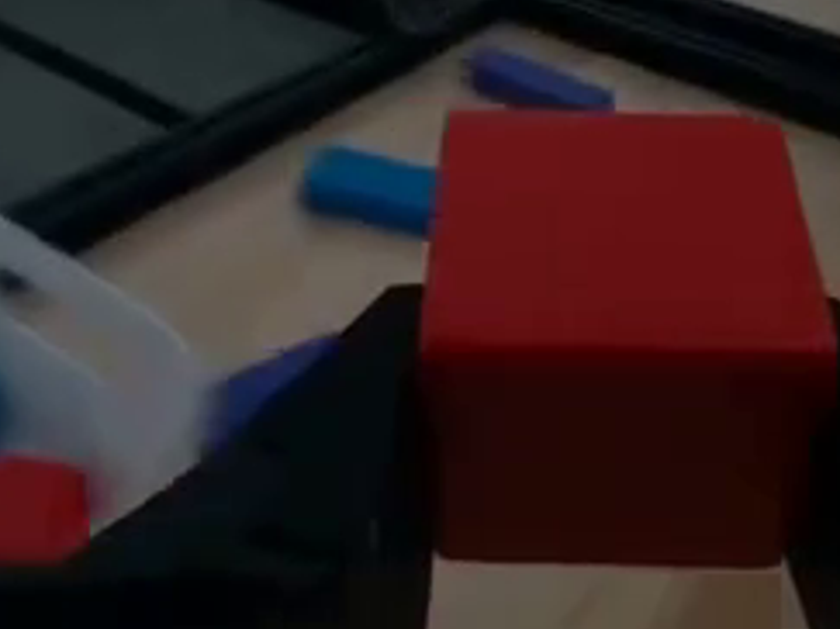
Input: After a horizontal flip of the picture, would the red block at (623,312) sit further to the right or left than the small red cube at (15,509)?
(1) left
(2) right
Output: 1
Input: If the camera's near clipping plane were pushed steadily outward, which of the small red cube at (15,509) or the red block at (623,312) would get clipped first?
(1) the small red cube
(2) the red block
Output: 2
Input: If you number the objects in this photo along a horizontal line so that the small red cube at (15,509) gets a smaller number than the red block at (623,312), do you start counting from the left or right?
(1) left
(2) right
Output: 1
